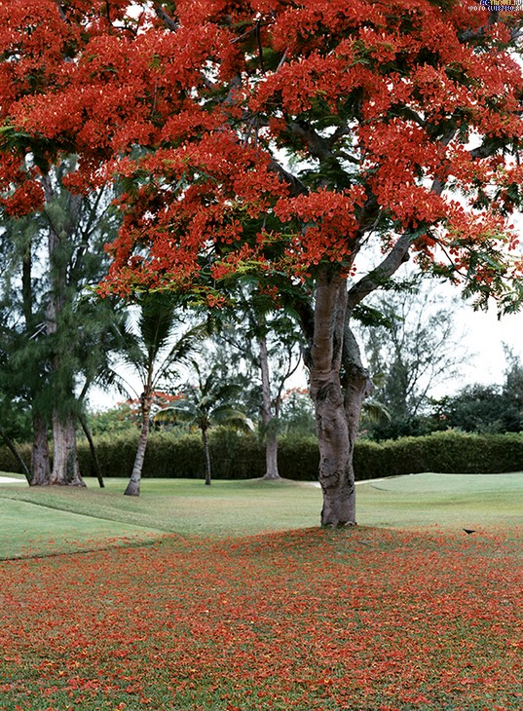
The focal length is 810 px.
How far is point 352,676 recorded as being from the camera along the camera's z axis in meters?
4.80

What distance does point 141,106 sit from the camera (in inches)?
363

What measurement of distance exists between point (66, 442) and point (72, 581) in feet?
53.0

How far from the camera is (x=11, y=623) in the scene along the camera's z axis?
6305 mm

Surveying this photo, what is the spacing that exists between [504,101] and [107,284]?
15.4 ft

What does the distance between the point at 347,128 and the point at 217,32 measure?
238 centimetres

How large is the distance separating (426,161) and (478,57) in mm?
1678

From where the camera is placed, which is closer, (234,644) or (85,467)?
(234,644)

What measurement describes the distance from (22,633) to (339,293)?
6013 mm

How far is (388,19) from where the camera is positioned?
333 inches

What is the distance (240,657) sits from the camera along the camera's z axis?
518 cm

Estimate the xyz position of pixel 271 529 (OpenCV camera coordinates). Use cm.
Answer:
(17, 301, 1404)

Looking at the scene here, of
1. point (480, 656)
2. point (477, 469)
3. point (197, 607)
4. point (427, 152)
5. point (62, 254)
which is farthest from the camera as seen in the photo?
point (477, 469)

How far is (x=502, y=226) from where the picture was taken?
24.2ft

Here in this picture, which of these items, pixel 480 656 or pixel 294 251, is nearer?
pixel 480 656

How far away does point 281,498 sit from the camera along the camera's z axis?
25438mm

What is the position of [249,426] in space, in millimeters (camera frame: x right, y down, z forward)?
(-463, 2798, 32156)

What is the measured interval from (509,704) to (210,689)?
1.63 m

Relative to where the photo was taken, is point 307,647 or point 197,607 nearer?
point 307,647

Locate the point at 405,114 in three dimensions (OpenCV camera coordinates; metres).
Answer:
(1.56, -2.61, 8.78)

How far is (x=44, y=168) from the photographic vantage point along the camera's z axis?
9.30 metres

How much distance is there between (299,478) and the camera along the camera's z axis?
121 feet

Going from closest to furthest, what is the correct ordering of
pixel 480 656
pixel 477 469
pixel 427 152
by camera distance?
pixel 480 656 < pixel 427 152 < pixel 477 469
